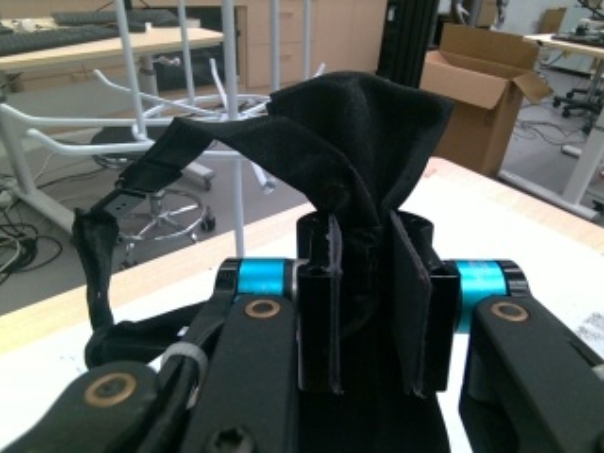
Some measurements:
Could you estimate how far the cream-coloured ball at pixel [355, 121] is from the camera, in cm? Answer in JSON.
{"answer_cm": null}
